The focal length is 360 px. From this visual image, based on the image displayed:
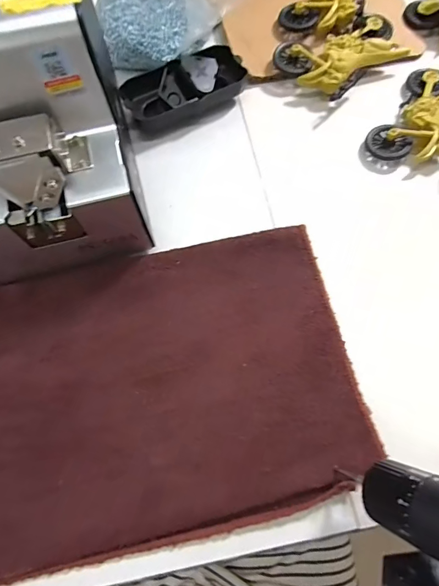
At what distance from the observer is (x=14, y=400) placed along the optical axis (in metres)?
0.251

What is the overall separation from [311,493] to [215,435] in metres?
0.070

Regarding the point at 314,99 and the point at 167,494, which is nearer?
the point at 167,494

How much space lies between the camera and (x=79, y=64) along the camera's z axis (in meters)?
0.197

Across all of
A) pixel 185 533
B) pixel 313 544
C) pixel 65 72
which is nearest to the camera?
pixel 65 72

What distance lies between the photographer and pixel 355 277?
0.342 metres

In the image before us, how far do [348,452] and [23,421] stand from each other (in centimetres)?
21.8

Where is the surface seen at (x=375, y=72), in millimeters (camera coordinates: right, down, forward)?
(152, -215, 352)

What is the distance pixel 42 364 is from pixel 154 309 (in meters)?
0.088

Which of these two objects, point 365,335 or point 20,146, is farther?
point 365,335

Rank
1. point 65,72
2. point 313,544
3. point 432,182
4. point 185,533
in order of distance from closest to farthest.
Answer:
point 65,72 < point 185,533 < point 432,182 < point 313,544

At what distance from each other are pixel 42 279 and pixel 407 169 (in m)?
0.317

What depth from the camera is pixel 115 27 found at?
32.1 cm

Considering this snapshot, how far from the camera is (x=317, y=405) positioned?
0.245m

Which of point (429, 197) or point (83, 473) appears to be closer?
point (83, 473)

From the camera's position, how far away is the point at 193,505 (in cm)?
22.7

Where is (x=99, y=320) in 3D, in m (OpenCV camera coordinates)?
(-0.089, 0.021, 0.268)

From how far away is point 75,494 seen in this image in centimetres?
23.0

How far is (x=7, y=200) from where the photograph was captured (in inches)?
8.53

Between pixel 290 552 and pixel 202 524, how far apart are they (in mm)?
175

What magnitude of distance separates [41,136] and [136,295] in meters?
0.120

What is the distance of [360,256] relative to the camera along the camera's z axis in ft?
1.110

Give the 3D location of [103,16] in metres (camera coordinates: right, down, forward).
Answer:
(-0.103, -0.245, 0.320)
